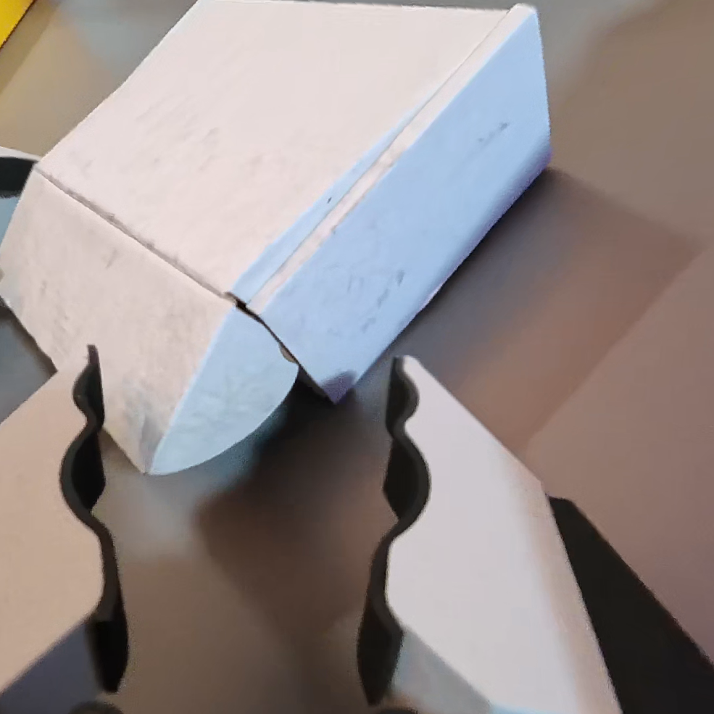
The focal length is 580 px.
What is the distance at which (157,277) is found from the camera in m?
0.160

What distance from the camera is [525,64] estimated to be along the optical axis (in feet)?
0.577

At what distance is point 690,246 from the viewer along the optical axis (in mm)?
177

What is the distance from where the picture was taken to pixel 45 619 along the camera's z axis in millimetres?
61

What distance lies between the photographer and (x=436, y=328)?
7.50 inches

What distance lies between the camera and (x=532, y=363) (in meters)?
0.173

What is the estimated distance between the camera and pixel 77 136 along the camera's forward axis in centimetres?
22.1

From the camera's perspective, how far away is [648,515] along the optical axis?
0.144 m

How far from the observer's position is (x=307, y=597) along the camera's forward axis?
6.17 inches
